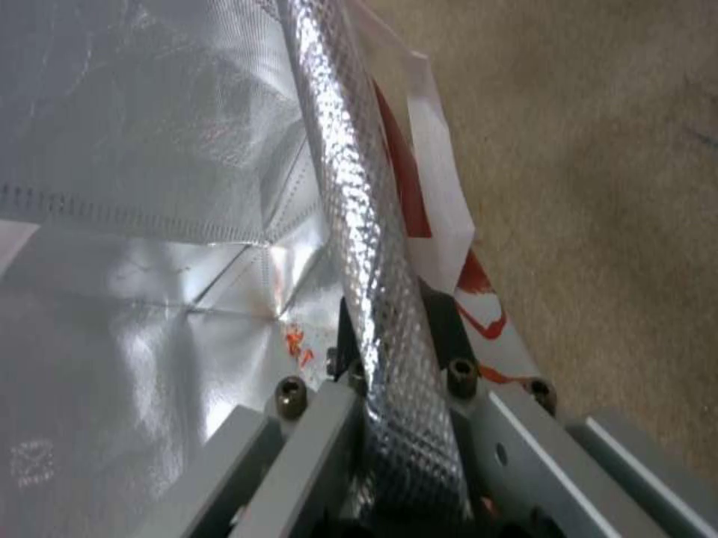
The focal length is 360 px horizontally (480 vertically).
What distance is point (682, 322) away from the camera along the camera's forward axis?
419 mm

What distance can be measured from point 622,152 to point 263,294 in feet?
1.776

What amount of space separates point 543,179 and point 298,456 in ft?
1.883

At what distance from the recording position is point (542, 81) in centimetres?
62.6

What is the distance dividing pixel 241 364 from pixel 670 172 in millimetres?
589

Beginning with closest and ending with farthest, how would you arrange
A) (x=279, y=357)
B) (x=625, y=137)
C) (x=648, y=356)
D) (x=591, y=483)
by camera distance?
(x=591, y=483), (x=279, y=357), (x=648, y=356), (x=625, y=137)

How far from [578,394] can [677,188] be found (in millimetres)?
268

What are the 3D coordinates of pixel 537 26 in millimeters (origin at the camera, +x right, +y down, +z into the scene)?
(338, -355, 682)

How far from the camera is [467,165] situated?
1.966 ft

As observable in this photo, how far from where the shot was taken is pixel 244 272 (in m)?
0.303

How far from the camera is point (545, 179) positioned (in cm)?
54.7

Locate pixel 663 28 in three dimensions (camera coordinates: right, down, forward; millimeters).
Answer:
(502, -307, 592)

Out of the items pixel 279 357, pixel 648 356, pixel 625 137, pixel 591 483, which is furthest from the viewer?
pixel 625 137

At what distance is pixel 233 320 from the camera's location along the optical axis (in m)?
0.309

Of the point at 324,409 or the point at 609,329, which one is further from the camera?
the point at 609,329

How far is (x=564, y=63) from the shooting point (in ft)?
2.061

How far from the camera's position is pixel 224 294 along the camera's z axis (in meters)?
0.305

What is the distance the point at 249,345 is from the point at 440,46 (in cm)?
64.3

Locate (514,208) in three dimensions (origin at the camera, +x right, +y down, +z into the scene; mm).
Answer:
(232, -74, 542)

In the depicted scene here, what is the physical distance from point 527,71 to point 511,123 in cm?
10.3

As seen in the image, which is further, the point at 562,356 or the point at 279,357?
the point at 562,356

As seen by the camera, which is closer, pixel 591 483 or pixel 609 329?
pixel 591 483

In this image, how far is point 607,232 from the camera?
19.17 inches
